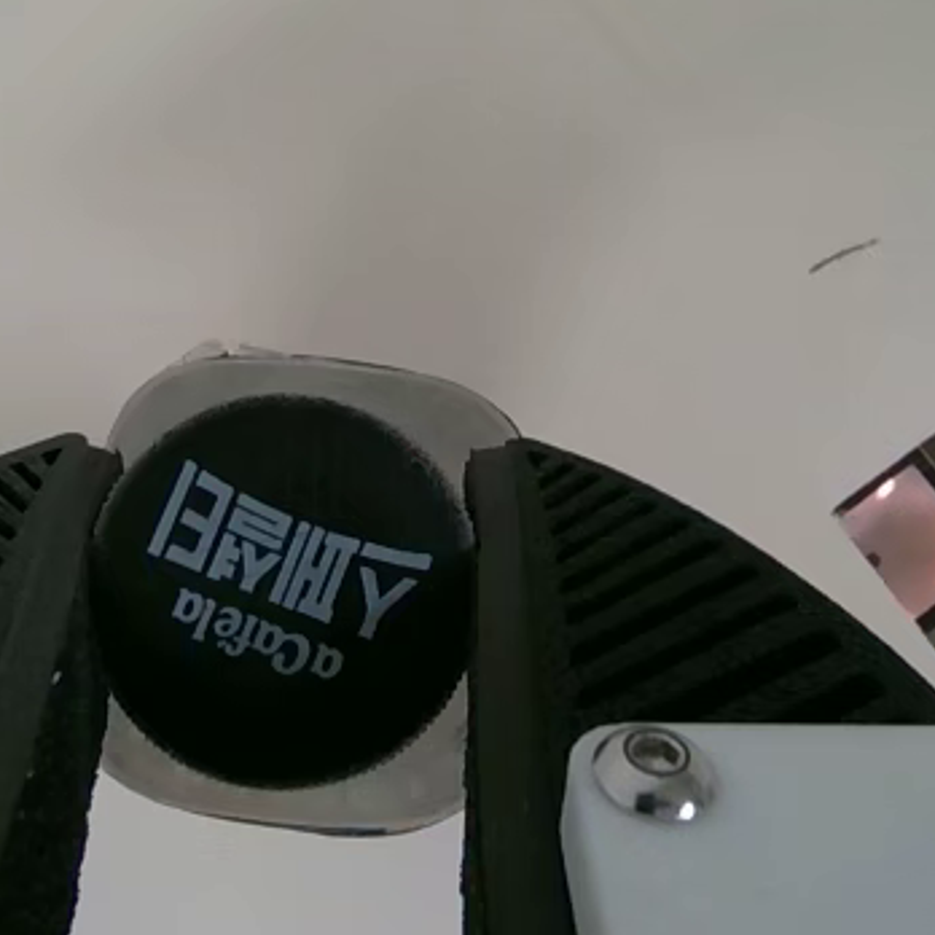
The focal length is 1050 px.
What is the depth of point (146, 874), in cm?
26.2
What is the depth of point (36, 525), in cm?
10.5
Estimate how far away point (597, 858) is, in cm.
6.3
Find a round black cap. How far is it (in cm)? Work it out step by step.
Pixel: (280, 549)
Edge pixels: (282, 398), (282, 785)
Apparent size = 785 − 398 = 387 px
Physical size ≈ 3.8 cm
Depth = focal length × physical size ÷ apparent size = 1050 × 3.8 ÷ 387 = 10.3 cm
